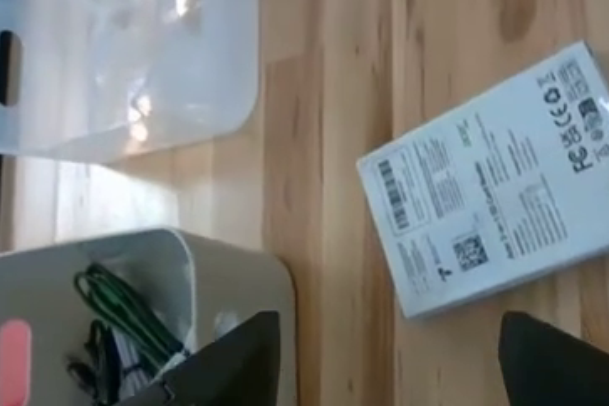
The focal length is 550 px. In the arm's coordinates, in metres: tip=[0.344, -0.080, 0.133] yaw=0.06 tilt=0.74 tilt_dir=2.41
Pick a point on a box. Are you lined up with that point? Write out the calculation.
Box: pixel (517, 173)
Spot straight below the gripper: (562, 333)
Error right in the image: about -0.010 m
Error up in the image: about 0.068 m
Image right, in the arm's axes = (cos(yaw), sin(yaw)) = (cos(0.06), sin(0.06)) = (0.998, 0.060)
Image up, in the arm's axes = (-sin(yaw), cos(yaw)) = (-0.060, 0.998)
Move = error right * image right + error up * image up = -0.010 * (0.998, 0.060) + 0.068 * (-0.060, 0.998) = (-0.014, 0.067) m
New position = tip + move = (0.344, -0.080) + (-0.014, 0.067) = (0.330, -0.013) m
Distance to move = sqrt((-0.014)^2 + 0.067^2) = 0.068 m
Lined up (within 0.02 m)? 0.068 >= 0.02, so no
